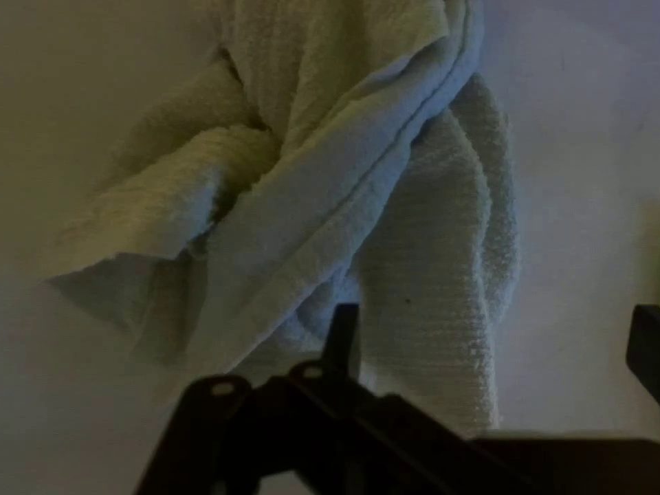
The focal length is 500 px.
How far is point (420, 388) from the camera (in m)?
0.235
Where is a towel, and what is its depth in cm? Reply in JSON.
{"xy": [306, 191], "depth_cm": 18.3}
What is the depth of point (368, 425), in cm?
8.9
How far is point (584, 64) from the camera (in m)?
0.249
